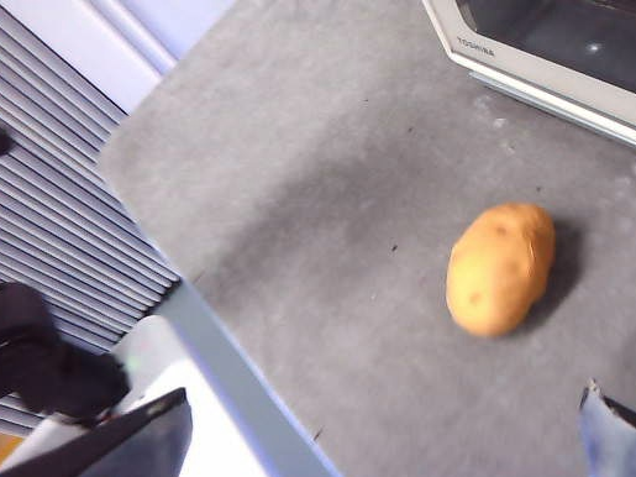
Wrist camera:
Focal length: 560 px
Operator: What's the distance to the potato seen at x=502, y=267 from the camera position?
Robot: around 35.1cm
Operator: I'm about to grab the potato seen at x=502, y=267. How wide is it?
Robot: around 6.6cm
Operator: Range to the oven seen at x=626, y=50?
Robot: around 32.1cm
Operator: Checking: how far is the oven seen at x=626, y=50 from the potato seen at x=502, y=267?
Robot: around 14.2cm
